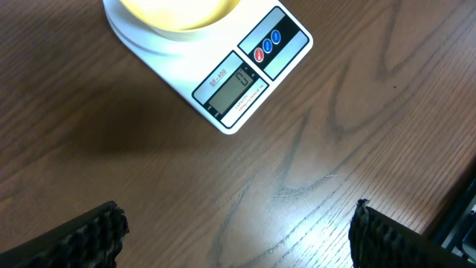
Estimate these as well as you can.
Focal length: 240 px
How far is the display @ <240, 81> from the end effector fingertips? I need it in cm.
About 19.1 centimetres

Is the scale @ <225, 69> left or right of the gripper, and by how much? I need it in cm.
1.5 centimetres left

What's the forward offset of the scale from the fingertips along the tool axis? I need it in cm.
About 19.3 centimetres

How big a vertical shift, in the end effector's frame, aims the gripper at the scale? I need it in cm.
2.0 centimetres up

